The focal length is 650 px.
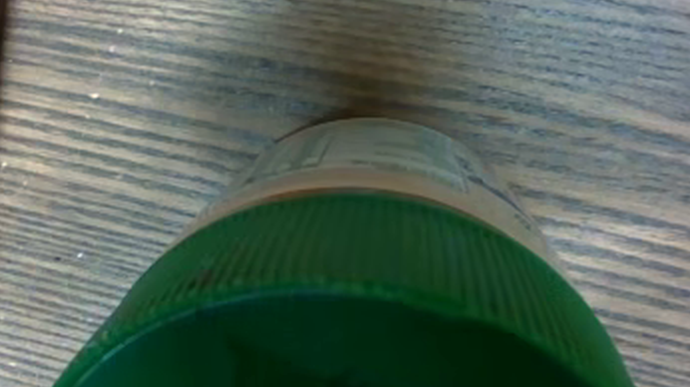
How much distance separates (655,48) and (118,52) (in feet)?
0.340

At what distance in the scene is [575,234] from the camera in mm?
134

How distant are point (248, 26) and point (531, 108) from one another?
0.188ft

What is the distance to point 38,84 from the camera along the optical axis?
135mm

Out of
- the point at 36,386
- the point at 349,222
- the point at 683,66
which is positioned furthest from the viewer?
the point at 36,386

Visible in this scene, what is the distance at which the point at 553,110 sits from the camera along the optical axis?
0.421 feet

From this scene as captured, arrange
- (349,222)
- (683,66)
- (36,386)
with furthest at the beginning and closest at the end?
1. (36,386)
2. (683,66)
3. (349,222)

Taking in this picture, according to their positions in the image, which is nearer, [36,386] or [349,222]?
[349,222]

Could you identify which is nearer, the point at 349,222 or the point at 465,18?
the point at 349,222

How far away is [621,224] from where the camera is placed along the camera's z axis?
5.22 inches

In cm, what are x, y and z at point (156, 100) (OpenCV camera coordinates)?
(-4.0, -1.9, 13.3)

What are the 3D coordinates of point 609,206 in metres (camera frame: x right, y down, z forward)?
(0.051, 0.003, 0.132)

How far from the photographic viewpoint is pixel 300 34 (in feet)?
0.420

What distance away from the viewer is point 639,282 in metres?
0.135

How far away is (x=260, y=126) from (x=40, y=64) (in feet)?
0.162

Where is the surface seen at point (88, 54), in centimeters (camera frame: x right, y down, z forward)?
(-5.4, -2.9, 13.2)

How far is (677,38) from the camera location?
12.4 centimetres

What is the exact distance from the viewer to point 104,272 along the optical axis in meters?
0.144

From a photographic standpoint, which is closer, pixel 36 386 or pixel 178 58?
pixel 178 58

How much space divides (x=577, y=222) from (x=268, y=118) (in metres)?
0.065

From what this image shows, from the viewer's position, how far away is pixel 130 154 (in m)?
0.137

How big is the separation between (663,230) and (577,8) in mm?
47

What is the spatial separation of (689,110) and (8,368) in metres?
0.161
